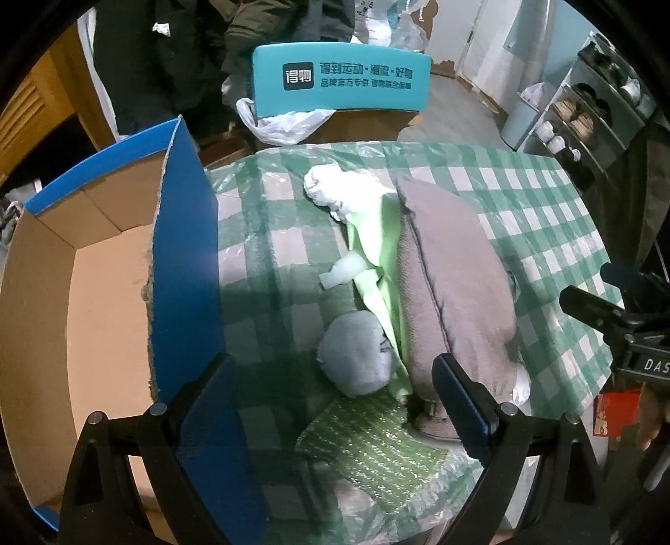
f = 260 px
(1) distance from camera to the spot at <238, 261>?
(A) 21 cm
(B) 42 cm
(C) 84 cm
Solution: A
(2) what depth is the spot at <357, 431> at
(A) 16 cm
(B) 28 cm
Solution: A
(3) Distance of the spot at <254, 363> relative to the spot at <492, 128>?
(A) 726 cm
(B) 336 cm
(C) 72 cm
(D) 155 cm
Solution: D
